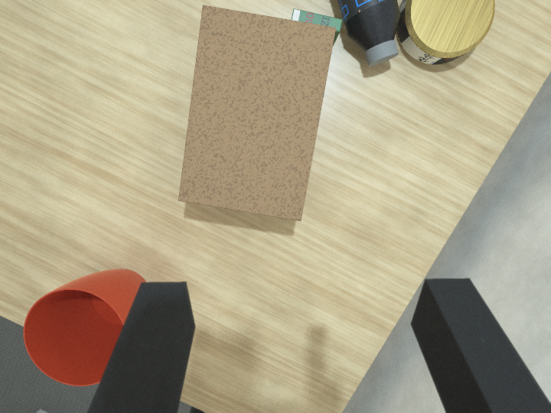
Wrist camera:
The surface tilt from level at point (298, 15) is 0 degrees.
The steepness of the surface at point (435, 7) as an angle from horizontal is 0 degrees.
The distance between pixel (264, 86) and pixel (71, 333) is 13 inches.
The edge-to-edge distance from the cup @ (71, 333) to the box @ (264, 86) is 4 inches.
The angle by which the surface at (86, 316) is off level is 76 degrees.
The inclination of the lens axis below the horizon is 81 degrees.
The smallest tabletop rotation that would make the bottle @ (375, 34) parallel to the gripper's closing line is 72 degrees.
